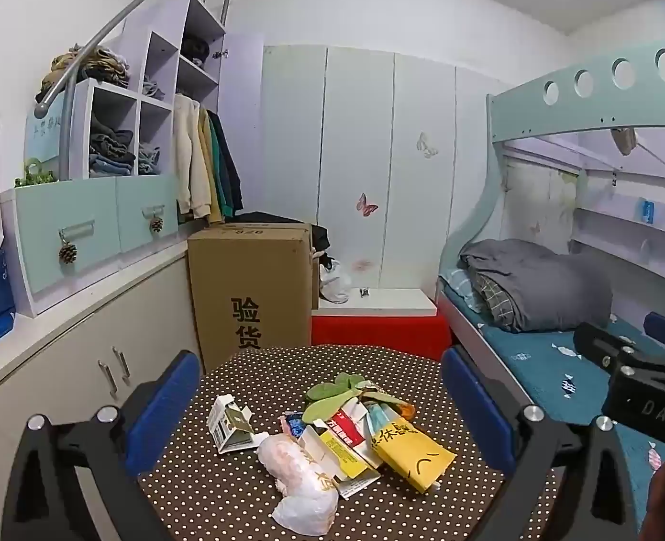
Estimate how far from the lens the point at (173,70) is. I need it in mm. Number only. 891
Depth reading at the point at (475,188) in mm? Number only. 1638
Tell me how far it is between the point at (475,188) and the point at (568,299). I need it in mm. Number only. 885
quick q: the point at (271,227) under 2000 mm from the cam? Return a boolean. True
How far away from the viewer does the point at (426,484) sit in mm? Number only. 236
